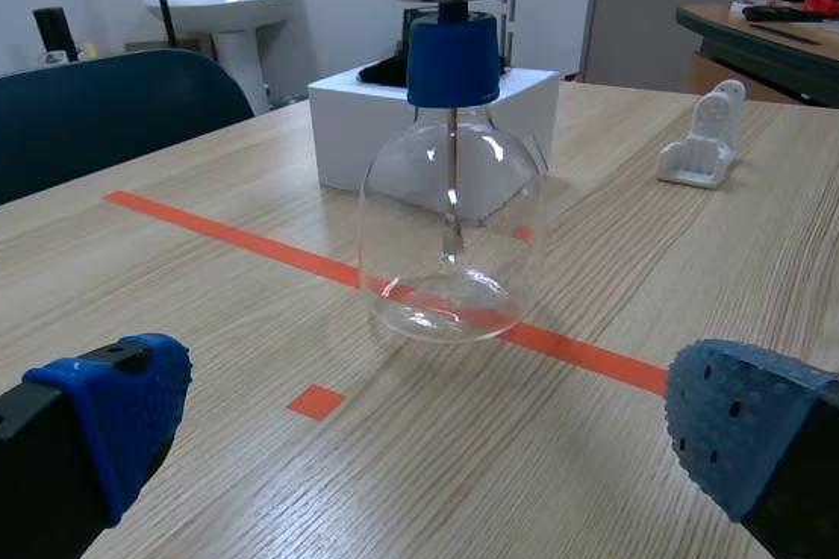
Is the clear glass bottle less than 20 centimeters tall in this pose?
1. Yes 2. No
1. Yes

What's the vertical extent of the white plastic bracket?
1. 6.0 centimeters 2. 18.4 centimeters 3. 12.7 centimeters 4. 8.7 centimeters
1. 6.0 centimeters

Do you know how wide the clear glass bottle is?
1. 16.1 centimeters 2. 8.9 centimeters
2. 8.9 centimeters

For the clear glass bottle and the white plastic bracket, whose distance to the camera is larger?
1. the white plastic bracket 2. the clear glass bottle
1. the white plastic bracket

